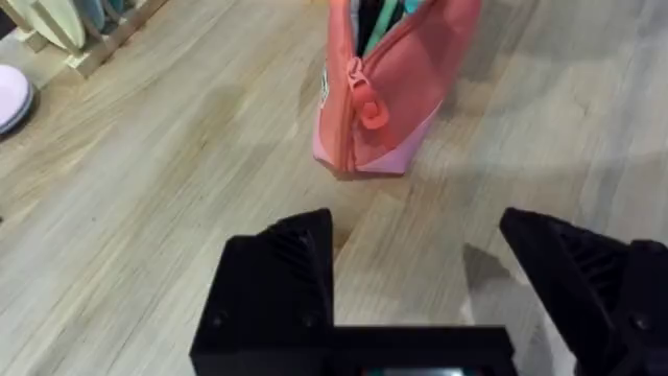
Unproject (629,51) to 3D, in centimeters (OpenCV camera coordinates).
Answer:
(27.6, -12.9, 35.1)

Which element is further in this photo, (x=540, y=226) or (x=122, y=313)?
(x=122, y=313)

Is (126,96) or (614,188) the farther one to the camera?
(126,96)

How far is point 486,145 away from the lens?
1.024 feet

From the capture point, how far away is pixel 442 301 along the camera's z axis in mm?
260

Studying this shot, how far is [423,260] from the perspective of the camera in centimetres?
27.2

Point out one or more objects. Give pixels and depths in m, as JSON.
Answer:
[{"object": "bag", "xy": [391, 89], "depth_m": 0.249}]

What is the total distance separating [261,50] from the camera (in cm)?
36.5

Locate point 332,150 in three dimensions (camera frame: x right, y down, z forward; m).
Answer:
(0.001, -0.030, 0.274)

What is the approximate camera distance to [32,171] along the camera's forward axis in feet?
1.032

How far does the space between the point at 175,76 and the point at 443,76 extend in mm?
240

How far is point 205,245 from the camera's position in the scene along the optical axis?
0.283 meters

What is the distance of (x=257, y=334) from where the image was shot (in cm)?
12.3

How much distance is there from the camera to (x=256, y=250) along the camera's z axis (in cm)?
16.6

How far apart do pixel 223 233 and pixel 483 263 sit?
0.626ft

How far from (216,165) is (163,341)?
0.444 feet

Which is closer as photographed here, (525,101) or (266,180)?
(266,180)

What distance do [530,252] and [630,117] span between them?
245mm
